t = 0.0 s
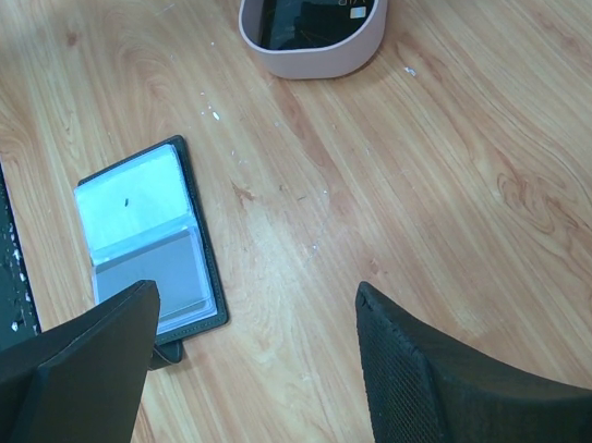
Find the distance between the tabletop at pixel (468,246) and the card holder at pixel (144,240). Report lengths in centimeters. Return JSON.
{"answer_cm": 23.0}

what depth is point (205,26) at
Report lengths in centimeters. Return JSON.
{"answer_cm": 40.8}

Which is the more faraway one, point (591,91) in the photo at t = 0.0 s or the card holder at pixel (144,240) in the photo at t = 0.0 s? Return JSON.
{"answer": "card holder at pixel (144,240) in the photo at t = 0.0 s"}

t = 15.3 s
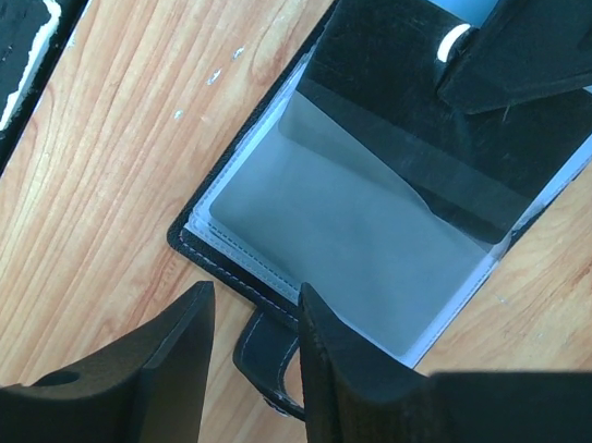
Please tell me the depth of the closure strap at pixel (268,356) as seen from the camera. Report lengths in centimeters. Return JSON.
{"answer_cm": 16.7}

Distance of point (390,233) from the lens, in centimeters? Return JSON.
{"answer_cm": 15.6}

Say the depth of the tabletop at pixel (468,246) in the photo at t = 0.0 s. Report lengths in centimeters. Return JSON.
{"answer_cm": 29.7}

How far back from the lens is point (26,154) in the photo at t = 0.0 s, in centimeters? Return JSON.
{"answer_cm": 43.1}

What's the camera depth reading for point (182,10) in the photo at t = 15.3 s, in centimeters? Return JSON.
{"answer_cm": 14.4}

